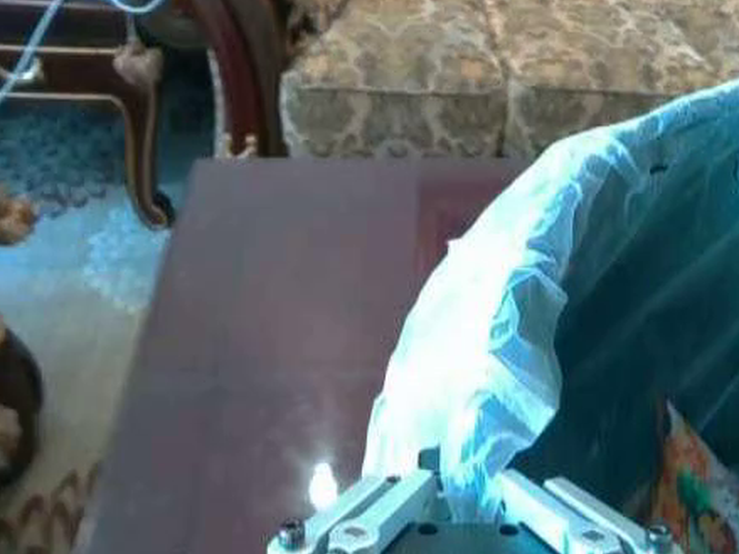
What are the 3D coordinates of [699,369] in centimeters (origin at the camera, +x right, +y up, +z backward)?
(17.3, -3.6, -27.0)

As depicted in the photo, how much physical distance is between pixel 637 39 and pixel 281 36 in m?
0.886

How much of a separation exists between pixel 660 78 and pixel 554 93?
0.868ft

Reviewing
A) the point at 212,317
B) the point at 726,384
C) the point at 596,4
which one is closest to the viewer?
the point at 726,384

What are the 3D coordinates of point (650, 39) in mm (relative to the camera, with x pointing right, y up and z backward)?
(724, 461, -1341)

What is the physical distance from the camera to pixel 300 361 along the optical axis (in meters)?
0.639

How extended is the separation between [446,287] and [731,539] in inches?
6.98

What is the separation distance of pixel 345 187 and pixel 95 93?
870mm

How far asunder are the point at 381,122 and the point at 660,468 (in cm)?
106.7

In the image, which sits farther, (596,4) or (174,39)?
(596,4)

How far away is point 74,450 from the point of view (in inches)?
47.71

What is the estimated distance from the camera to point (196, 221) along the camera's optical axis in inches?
31.97

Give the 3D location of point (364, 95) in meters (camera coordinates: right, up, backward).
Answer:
(-0.009, 0.310, -1.252)

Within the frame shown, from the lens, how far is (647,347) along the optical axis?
0.263 metres

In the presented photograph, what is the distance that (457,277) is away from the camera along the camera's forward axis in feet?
0.699

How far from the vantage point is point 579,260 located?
212 mm

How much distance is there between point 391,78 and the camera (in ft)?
4.106

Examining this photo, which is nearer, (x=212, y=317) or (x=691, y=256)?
(x=691, y=256)

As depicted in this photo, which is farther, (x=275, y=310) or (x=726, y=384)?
(x=275, y=310)

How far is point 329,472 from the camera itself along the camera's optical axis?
549mm

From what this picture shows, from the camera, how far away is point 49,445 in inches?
48.02

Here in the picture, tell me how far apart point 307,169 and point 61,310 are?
87.5 cm

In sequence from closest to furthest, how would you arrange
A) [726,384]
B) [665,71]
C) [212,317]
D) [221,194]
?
[726,384] → [212,317] → [221,194] → [665,71]
